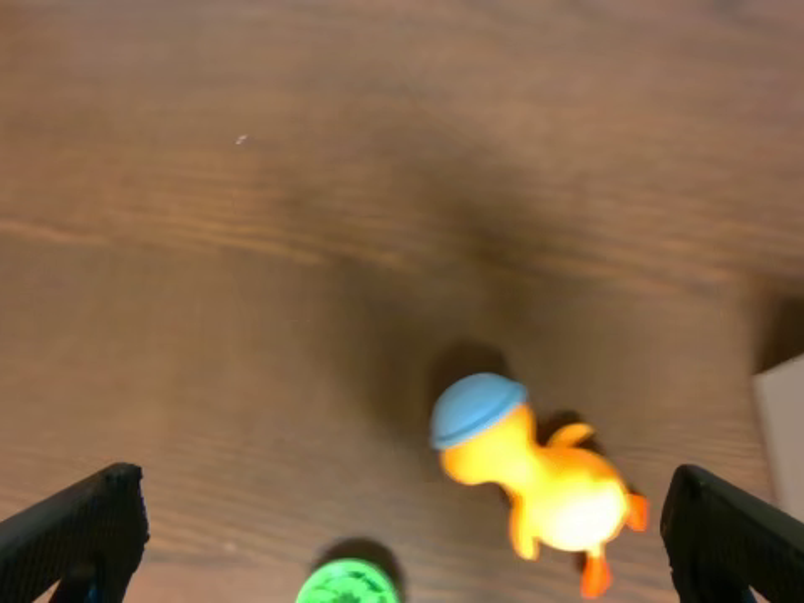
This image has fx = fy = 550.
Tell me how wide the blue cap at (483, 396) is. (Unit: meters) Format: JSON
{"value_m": 0.028}

